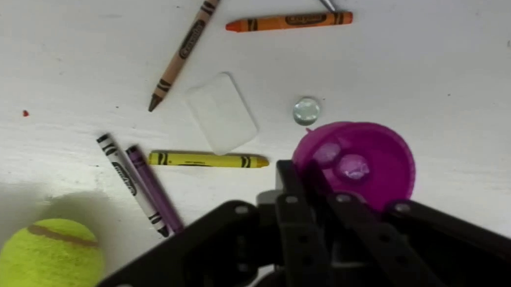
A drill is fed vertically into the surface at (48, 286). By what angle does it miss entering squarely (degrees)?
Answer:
approximately 19 degrees
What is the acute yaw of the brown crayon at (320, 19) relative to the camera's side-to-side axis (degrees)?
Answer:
approximately 3 degrees
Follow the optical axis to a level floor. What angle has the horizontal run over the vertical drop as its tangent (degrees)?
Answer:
approximately 16 degrees
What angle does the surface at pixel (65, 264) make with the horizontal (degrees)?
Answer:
approximately 45 degrees
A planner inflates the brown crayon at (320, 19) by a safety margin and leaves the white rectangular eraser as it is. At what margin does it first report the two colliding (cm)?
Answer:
approximately 3.0 cm
